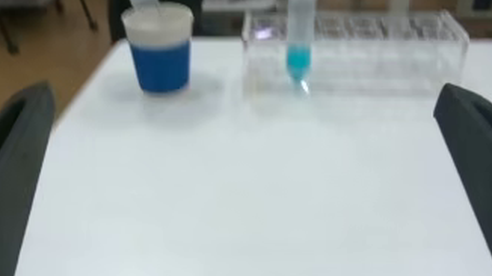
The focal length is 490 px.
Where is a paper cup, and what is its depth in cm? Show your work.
Location: (157, 26)
Edges: (157, 6), (157, 92)
Apparent size = 92 - 6 = 86 px
True size ≈ 10.0 cm
Distance from the camera = focal length × true size / apparent size = 490 × 10.0 / 86 = 57.0 cm
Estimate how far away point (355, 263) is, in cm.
34.9
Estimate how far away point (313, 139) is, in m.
0.485
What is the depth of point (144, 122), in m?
0.524
